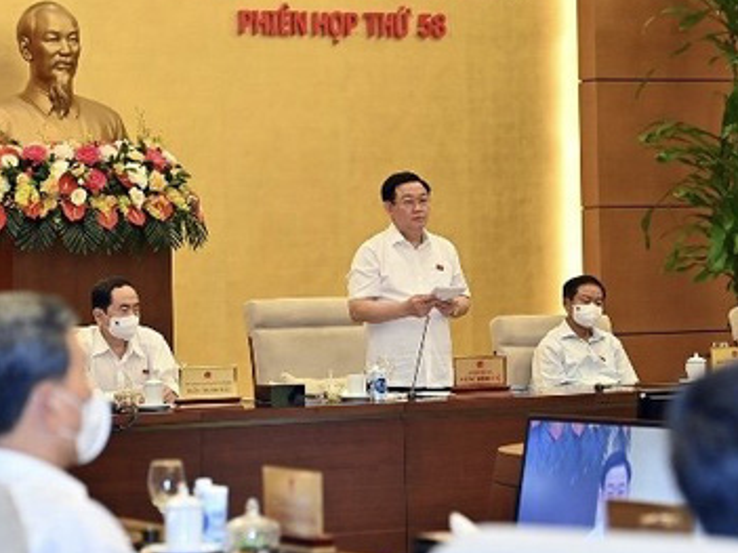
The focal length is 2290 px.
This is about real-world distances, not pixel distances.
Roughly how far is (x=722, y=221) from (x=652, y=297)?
753 millimetres

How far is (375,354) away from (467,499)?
1351 millimetres

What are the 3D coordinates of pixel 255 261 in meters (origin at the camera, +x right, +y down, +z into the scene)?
(-0.52, -0.07, 10.38)

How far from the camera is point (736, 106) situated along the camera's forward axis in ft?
33.4

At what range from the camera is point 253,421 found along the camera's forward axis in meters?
7.13

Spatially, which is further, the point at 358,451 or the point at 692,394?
the point at 358,451

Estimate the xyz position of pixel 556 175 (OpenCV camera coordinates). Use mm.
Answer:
(907, -489, 11091)

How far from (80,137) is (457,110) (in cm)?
232

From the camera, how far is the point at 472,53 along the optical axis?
10899 millimetres

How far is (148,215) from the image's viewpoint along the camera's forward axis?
877cm

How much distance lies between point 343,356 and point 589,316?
94 cm

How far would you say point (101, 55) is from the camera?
32.8 ft

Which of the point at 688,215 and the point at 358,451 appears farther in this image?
the point at 688,215

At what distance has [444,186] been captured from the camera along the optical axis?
35.4ft

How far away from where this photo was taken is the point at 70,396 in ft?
10.0

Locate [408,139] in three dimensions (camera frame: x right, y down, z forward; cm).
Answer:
(19, -64, 1072)

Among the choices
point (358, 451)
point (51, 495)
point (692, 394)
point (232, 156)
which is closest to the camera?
point (692, 394)

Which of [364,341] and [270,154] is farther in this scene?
[270,154]

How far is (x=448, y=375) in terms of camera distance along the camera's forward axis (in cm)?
867

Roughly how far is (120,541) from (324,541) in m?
1.01

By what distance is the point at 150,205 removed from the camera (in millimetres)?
8731

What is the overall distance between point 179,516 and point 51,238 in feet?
15.8

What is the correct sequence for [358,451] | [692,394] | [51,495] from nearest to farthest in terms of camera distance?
[692,394], [51,495], [358,451]
